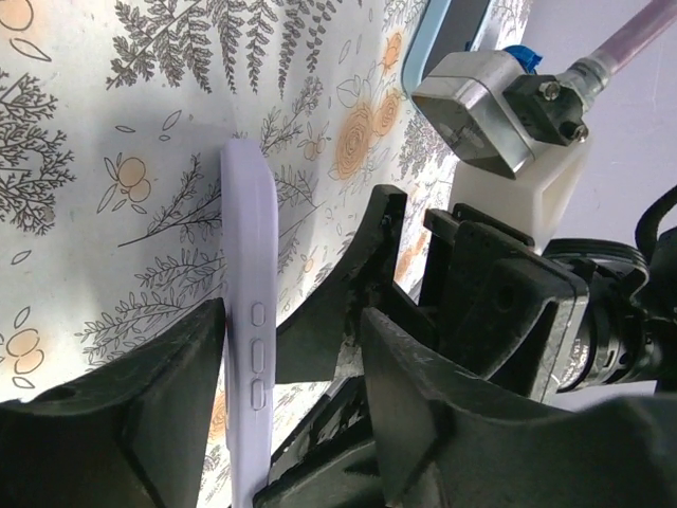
In this image, the depth of the spot at pixel column 577, row 488 is roughly 35 mm.
The spot at pixel column 219, row 144 is at a depth of 170 mm.
In camera coordinates, the spot at pixel column 197, row 55 has a depth of 145 mm.
When the spot at pixel column 30, row 55 and the spot at pixel column 438, row 87 are compared by distance to the camera, the closer is the spot at pixel column 30, row 55.
In camera coordinates, the spot at pixel column 266, row 265 has a depth of 132 mm.
Measured from the camera, the spot at pixel column 159, row 43 is 131 mm away.
